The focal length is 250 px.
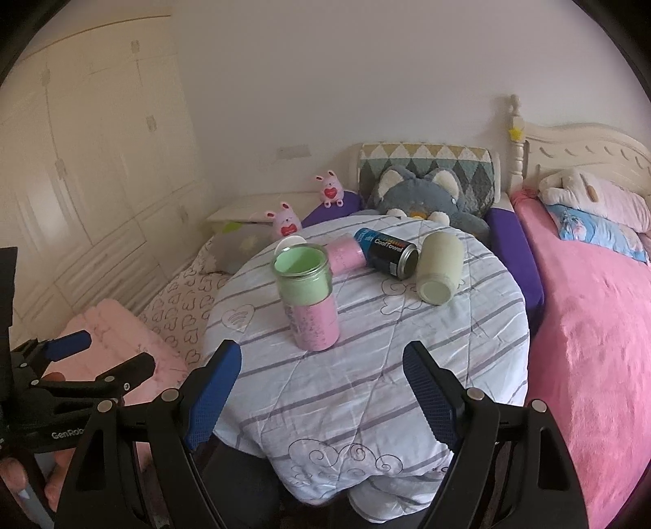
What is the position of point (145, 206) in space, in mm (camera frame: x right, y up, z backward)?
(-1309, 541, -1492)

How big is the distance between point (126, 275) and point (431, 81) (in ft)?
7.353

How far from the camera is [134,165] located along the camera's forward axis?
1318 mm

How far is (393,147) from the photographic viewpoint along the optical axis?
1.088 metres

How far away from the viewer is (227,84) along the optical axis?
4.325 feet

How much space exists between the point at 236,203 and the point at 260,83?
94.0 centimetres

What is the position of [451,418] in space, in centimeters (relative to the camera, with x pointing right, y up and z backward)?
(4.3, -4.6, -6.5)

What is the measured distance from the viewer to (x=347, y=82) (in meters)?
1.050

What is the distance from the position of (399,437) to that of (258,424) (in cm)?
16.5

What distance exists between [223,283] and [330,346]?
110.0cm

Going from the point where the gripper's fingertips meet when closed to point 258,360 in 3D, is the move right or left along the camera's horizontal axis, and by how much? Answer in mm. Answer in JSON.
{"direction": "left", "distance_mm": 89}

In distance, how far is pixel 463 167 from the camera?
0.914 metres

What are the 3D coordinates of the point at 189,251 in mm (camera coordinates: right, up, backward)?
(-1119, 231, -1929)

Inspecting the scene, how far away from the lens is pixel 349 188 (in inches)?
48.16

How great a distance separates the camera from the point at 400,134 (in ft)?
3.666

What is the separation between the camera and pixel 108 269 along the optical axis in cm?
129.0

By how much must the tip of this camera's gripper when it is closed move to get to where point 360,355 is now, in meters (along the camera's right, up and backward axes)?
(0.051, -0.064, -0.187)

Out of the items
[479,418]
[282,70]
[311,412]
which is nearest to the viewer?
[479,418]

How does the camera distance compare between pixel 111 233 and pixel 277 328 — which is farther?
pixel 111 233

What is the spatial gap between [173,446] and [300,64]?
1660mm

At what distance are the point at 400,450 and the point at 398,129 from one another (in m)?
1.354

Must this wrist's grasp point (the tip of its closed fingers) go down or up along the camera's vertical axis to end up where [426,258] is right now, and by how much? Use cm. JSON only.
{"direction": "up", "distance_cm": 6.7}

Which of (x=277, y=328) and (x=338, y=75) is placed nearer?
(x=277, y=328)

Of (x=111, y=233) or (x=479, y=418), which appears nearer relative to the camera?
(x=479, y=418)

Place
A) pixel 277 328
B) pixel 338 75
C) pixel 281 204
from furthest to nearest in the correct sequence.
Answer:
1. pixel 338 75
2. pixel 281 204
3. pixel 277 328

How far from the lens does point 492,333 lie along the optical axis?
286 mm

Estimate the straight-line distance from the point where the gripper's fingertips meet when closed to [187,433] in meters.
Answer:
0.083
